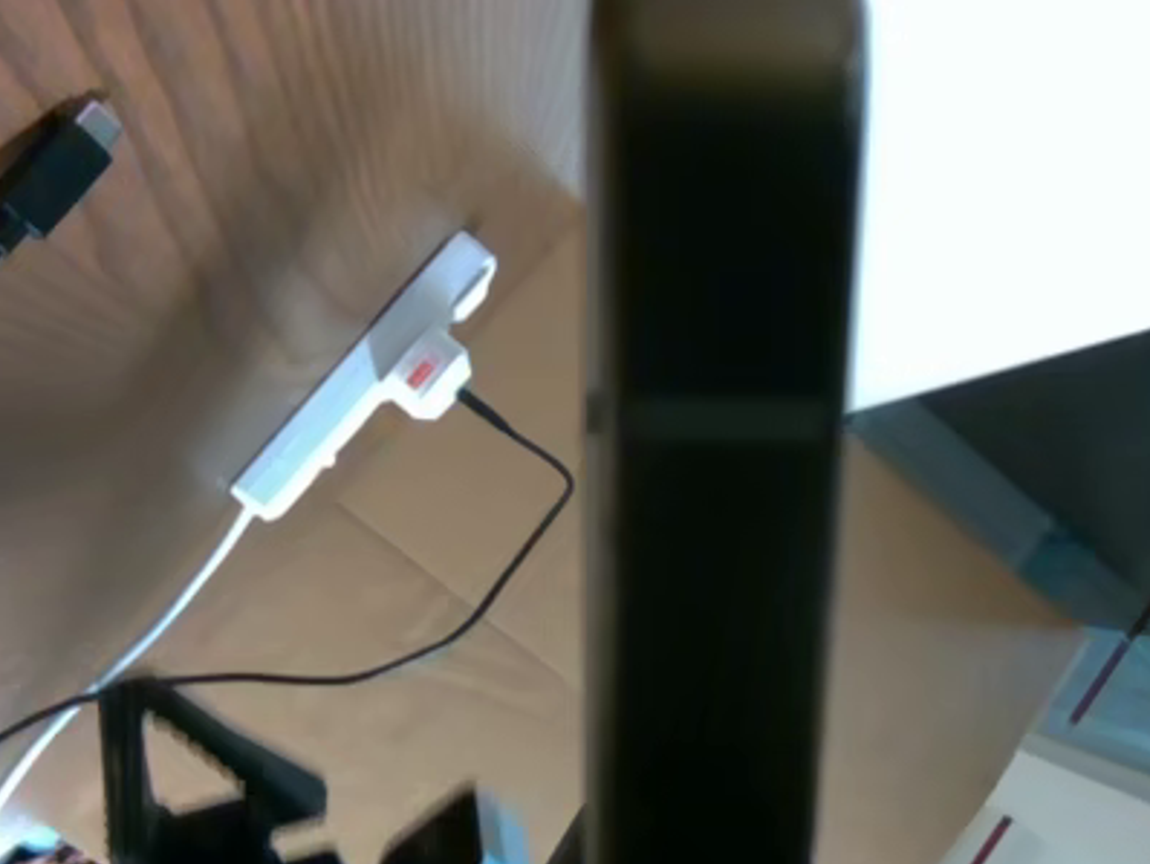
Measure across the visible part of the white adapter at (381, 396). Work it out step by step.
Physical size ~ 20.6 cm
Edges: (276, 517), (496, 267)
Size in pixels = sqrt((496 - 276)**2 + (517 - 267)**2) = 333 px
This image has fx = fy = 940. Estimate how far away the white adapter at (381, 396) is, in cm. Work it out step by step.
Distance from the camera = focal length * physical size / size in pixels = 940 * 20.6 / 333 = 58.2 cm
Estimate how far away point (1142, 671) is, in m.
3.05
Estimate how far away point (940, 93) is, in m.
0.54
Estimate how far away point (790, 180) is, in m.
0.04
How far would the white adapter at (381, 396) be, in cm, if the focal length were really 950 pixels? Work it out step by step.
Distance from the camera = focal length * physical size / size in pixels = 950 * 20.6 / 333 = 58.8 cm
